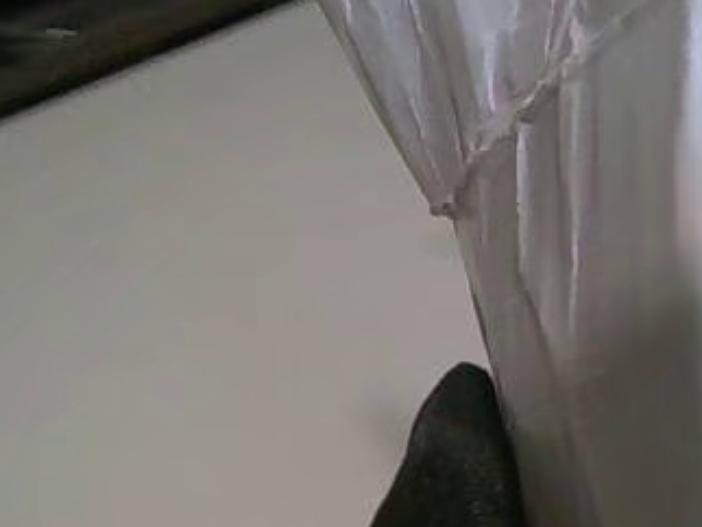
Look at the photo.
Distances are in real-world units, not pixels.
(1) I'd like to know the distance between pixel column 491, row 11 and pixel column 397, row 20.
Solution: approx. 1.5 centimeters
(2) Distance of pixel column 397, row 20 from the lens?
Solution: approx. 11.1 centimeters
(3) How far do you reckon pixel column 530, row 203 is from pixel column 574, row 238?
Solution: approx. 1.0 centimeters
(4) Pixel column 491, row 11 vs pixel column 530, row 175, which is nearer the lens?
Solution: pixel column 530, row 175
(5) How far is pixel column 498, row 519 from where the picture was taken?
Solution: approx. 6.5 centimeters
(6) How far is pixel column 574, row 238 from me, looking through this camera?
Solution: approx. 6.8 centimeters
(7) Depth estimate for pixel column 441, row 75, please.
Solution: approx. 10.5 centimeters
(8) How far from the camera would you say pixel column 530, row 203 is?
Solution: approx. 7.7 centimeters
